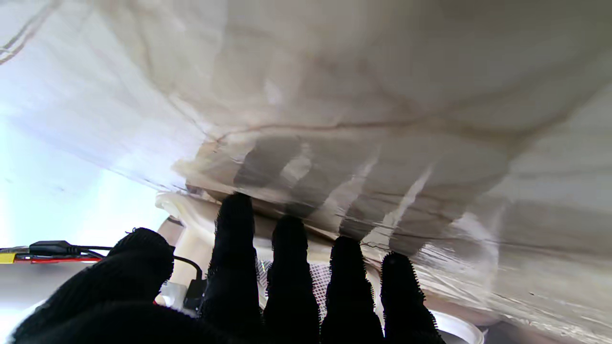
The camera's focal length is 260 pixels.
Q1. What's the distance to the spot at pixel (x=600, y=135) from the camera position? Round it. Don't use digits.
A1. one inch

